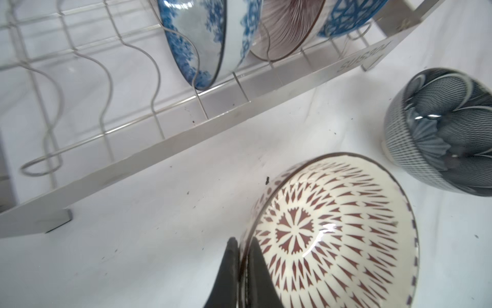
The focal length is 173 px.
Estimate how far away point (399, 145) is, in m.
0.147
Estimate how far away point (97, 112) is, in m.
0.173
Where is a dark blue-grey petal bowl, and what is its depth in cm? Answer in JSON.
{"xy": [439, 134], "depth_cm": 19.5}
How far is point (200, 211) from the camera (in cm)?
16.3
